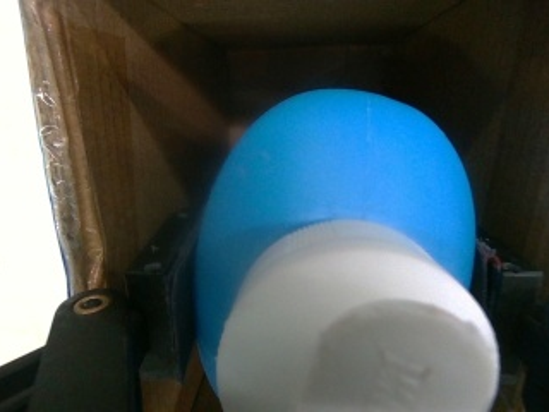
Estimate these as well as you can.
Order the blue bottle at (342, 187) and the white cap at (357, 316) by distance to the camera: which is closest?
the white cap
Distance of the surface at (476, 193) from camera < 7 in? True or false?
true
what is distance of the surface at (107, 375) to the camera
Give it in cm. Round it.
5 cm
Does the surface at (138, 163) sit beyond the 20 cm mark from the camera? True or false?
false
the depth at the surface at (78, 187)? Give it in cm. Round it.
7 cm
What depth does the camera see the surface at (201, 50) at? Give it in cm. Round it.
16 cm
